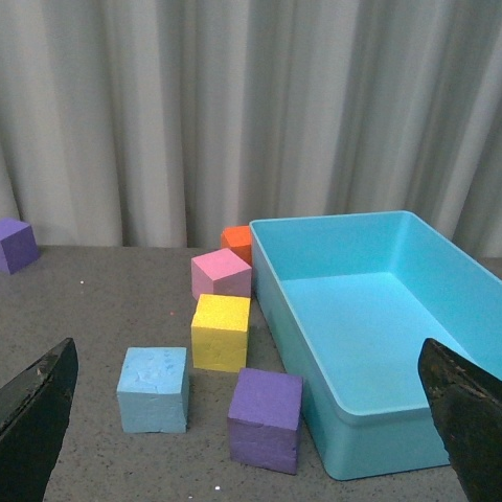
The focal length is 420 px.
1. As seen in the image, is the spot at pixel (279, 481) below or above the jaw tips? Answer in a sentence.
In the image, the spot at pixel (279, 481) is below the jaw tips.
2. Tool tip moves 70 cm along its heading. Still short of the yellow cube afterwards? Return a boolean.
False
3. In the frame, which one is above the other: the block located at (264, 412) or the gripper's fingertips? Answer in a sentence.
The gripper's fingertips appear above the block located at (264, 412) in the frame.
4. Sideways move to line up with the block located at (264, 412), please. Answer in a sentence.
The left-right offset of the block located at (264, 412) with respect to the end effector is 4.0 cm right.
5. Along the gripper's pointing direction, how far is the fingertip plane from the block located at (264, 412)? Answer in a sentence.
The approach-axis offset between the TCP and the block located at (264, 412) is 15.9 cm.
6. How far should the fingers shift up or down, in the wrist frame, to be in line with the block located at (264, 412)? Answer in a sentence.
In the gripper frame, the vertical correction needed to align with the block located at (264, 412) is 21.7 cm down.
